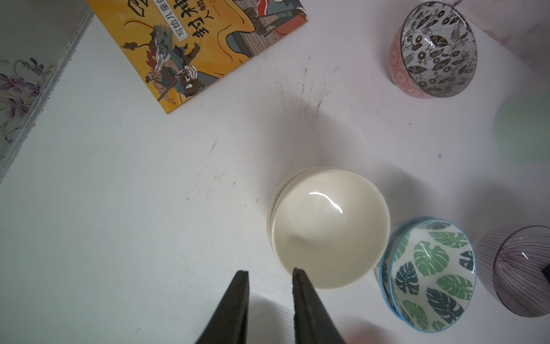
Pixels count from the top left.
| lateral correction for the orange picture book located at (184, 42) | left |
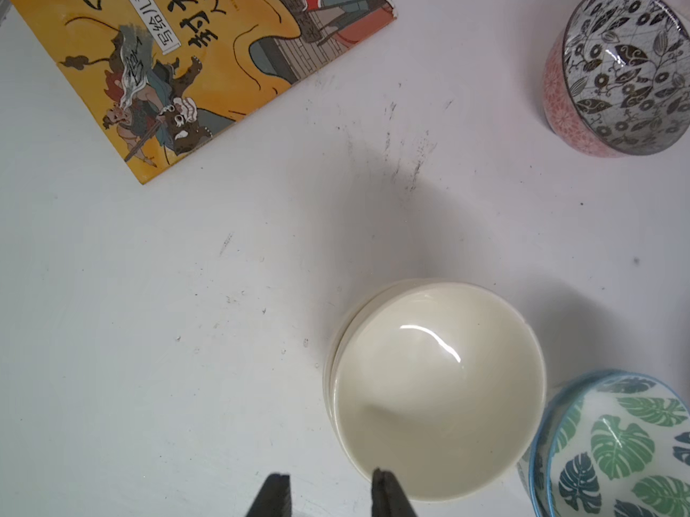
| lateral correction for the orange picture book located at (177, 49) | left |
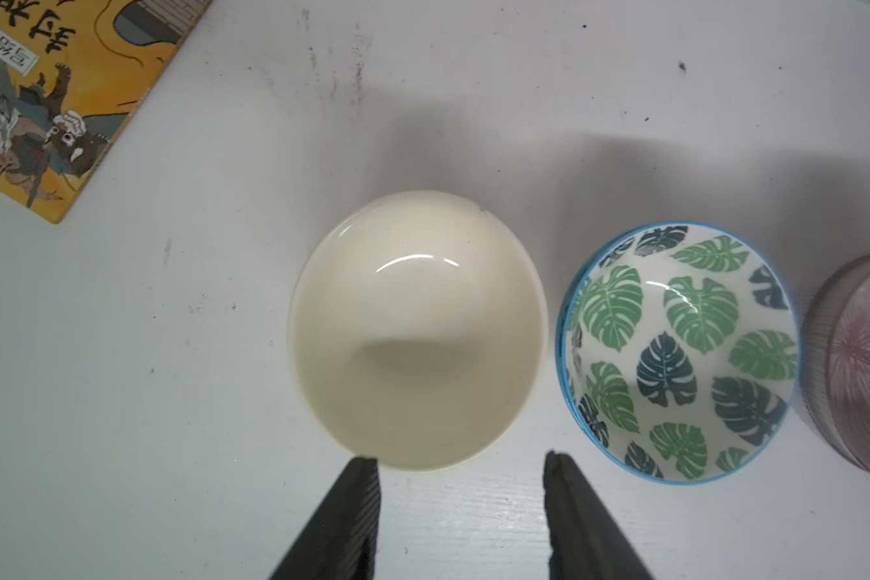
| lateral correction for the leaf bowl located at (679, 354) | right |
